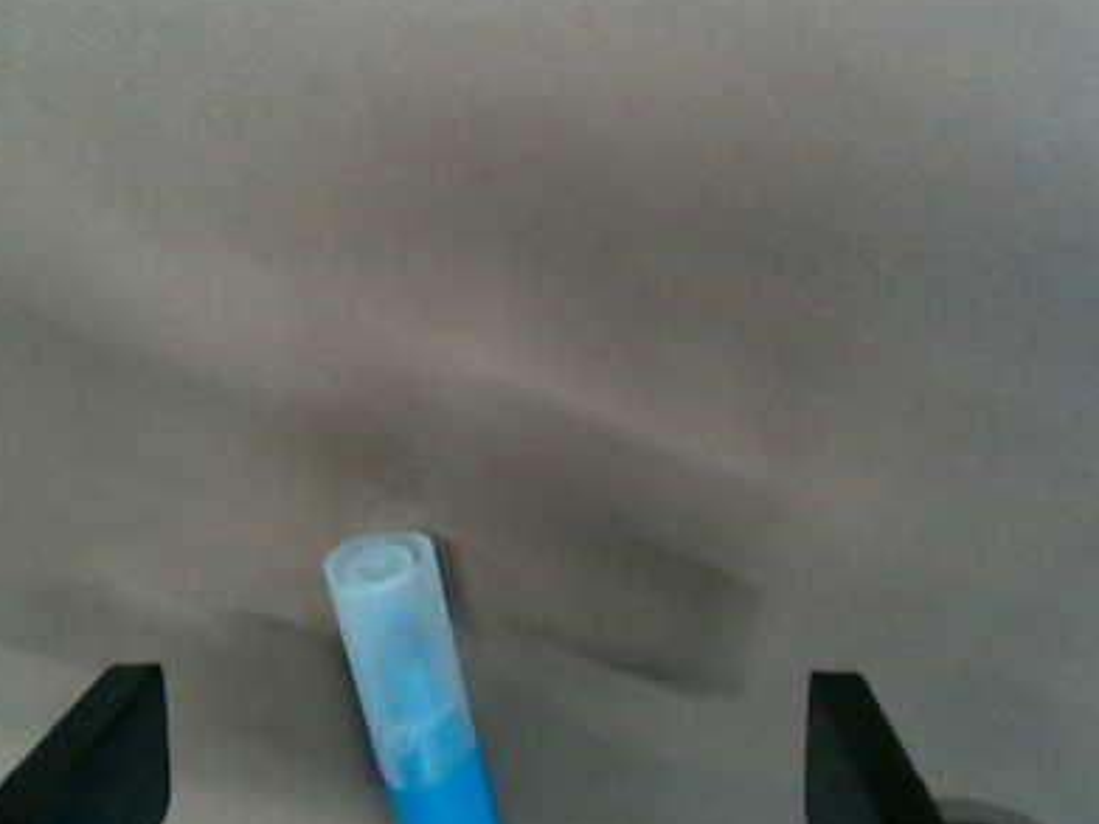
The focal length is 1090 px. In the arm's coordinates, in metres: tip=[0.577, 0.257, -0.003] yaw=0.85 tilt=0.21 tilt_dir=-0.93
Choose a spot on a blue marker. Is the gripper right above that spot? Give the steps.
Blue marker: at (423, 752)
Going straight down, the gripper lands at: (501, 687)
Offset right in the picture ≈ -0.011 m
Offset up in the picture ≈ -0.004 m
Picture right, in the arm's axes = (cos(yaw), sin(yaw)) = (cos(0.85), sin(0.85)) = (0.660, 0.751)
Picture up, in the arm's axes = (-sin(yaw), cos(yaw)) = (-0.751, 0.660)
Move = offset right × picture right + offset up × picture up = -0.011 × (0.660, 0.751) + (-0.004) × (-0.751, 0.660) = (-0.004, -0.011) m
New position = tip + move = (0.577, 0.257) + (-0.004, -0.011) = (0.573, 0.246) m
Distance to move = √((-0.004)² + (-0.011)²) = 0.012 m
Lined up (within 0.02 m)? 0.012 < 0.02, so yes
